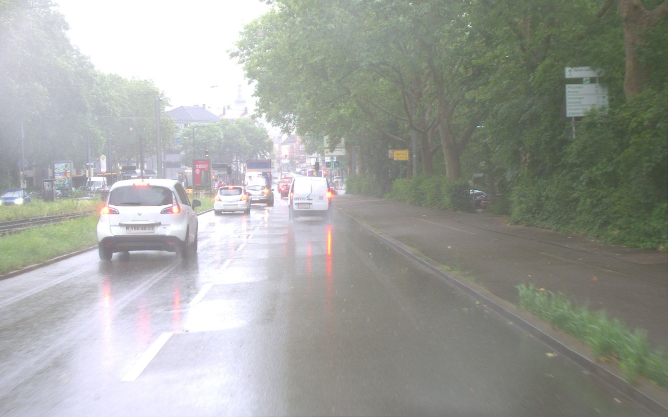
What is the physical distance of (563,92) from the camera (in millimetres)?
29050

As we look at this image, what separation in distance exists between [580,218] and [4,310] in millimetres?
17842

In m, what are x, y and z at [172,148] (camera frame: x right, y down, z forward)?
(-7.12, -2.46, 53.09)

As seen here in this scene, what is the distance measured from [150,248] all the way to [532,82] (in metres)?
13.6

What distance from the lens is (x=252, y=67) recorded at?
6495 cm

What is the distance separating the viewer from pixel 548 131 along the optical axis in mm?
30201

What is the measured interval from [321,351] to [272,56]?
51104 millimetres

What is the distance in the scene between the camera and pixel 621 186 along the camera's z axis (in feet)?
88.5

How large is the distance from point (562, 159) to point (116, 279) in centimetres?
1390

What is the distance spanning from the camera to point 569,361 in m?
10.2

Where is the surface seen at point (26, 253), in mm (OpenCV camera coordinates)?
(-5557, 887, 21738)

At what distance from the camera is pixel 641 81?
81.4ft

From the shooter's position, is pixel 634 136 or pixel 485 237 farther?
pixel 485 237

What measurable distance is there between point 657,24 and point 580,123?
13.1 feet

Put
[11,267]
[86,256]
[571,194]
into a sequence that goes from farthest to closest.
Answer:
[571,194] → [86,256] → [11,267]

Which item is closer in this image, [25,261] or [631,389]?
[631,389]

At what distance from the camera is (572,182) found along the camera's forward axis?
29.6 metres

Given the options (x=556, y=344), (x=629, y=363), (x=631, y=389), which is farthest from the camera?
(x=556, y=344)

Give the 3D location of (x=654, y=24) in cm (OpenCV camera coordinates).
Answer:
(670, -371, 2475)

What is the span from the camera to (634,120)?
2303 centimetres

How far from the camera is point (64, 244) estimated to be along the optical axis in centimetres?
2492

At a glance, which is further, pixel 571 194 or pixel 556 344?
pixel 571 194

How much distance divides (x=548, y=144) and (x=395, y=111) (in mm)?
46553
